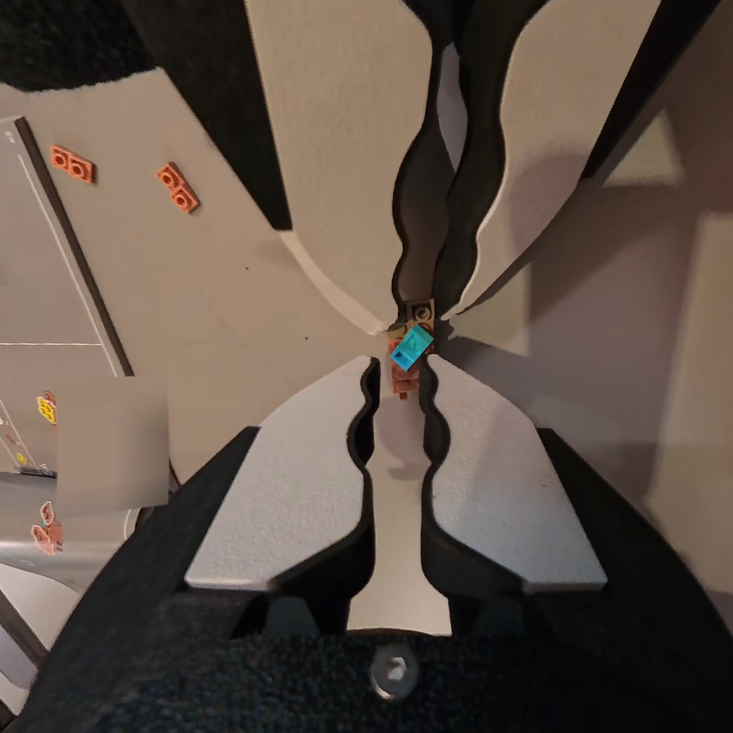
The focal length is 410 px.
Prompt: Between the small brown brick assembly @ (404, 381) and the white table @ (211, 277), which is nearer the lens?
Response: the small brown brick assembly

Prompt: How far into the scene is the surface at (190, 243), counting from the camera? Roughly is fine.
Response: 18 centimetres

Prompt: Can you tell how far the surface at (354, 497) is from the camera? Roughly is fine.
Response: 8 centimetres

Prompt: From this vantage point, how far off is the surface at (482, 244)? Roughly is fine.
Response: 10 centimetres

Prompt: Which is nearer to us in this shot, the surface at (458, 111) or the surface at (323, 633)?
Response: the surface at (458, 111)

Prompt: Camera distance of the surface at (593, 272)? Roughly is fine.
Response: 13 centimetres

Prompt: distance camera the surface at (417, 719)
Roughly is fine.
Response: 4 centimetres

